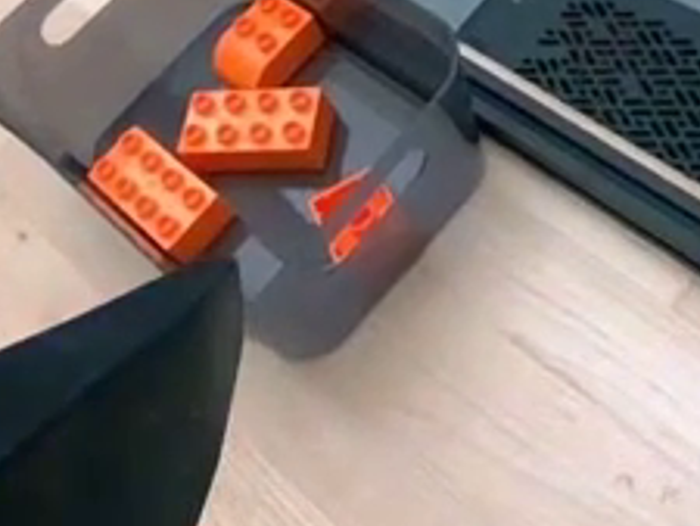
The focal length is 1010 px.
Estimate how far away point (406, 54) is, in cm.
42.1
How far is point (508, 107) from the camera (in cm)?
42.6
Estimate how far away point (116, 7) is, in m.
0.47
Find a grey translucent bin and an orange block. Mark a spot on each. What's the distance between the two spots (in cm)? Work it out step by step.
Grey translucent bin: pixel (76, 88), depth ≈ 47.1 cm
Orange block: pixel (166, 200), depth ≈ 43.5 cm
Gap across the image ≈ 7.3 cm
Depth gap = 47.1 - 43.5 = 3.6 cm
Total distance = sqrt(gap across the image^2 + depth gap^2) = sqrt(7.3^2 + 3.6^2) = 8.1 cm
